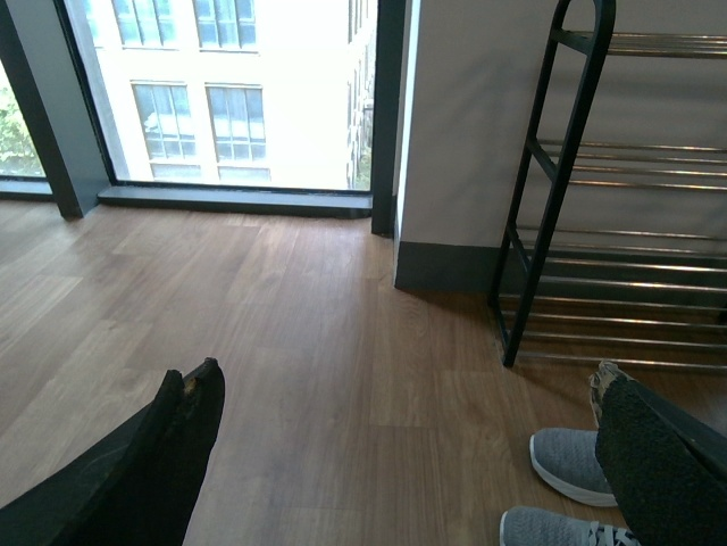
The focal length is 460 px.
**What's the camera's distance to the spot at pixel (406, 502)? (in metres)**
approximately 0.579 m

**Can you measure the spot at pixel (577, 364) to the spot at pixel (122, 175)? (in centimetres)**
approximately 136.9 cm

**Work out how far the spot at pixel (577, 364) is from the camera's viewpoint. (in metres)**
approximately 0.780 m

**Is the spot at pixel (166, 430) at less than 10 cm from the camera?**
yep

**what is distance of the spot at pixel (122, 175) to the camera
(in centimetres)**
approximately 140.6 cm

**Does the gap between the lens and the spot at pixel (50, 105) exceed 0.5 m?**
yep

